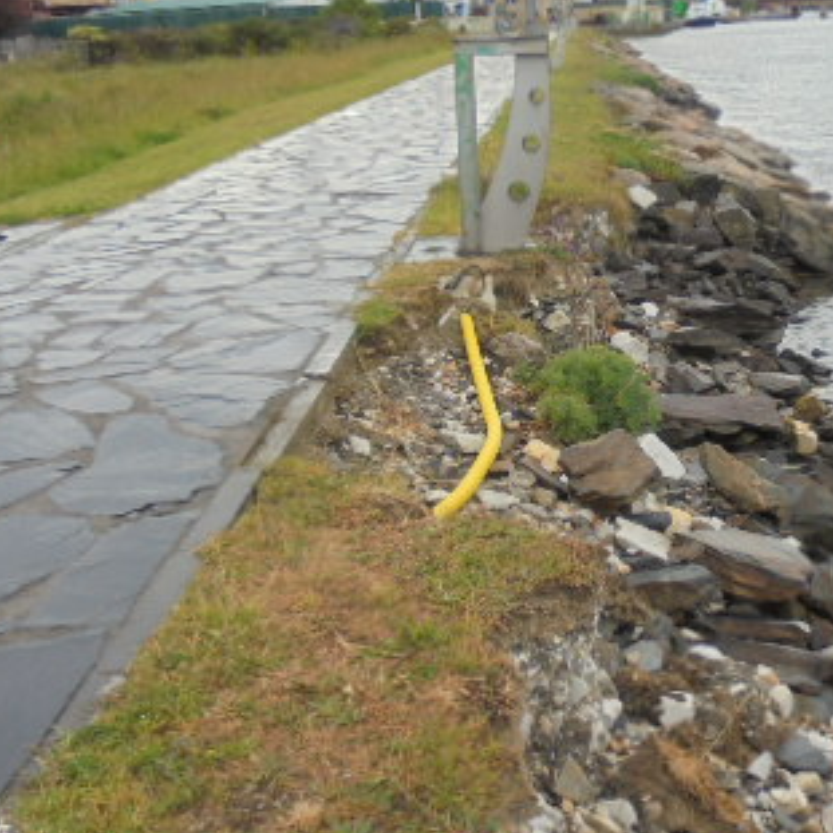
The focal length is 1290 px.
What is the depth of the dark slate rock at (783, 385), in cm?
822.0
